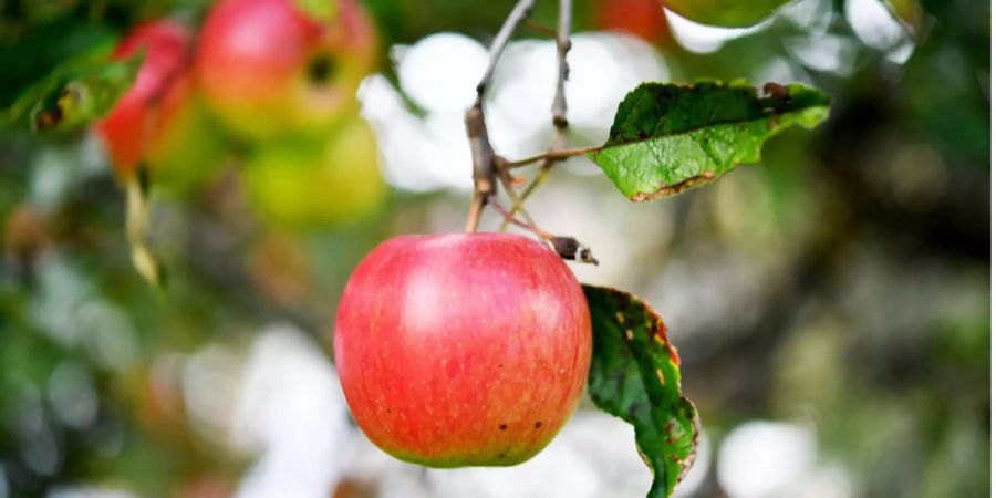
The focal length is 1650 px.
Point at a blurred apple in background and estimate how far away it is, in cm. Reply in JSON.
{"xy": [161, 113], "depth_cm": 65.6}
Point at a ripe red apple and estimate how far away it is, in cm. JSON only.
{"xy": [463, 348], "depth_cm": 46.2}
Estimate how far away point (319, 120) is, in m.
0.658
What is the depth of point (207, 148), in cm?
67.9
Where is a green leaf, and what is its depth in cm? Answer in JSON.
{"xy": [698, 133], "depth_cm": 46.1}
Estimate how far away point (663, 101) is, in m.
0.465
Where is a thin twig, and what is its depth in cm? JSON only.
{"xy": [552, 156], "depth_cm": 48.2}
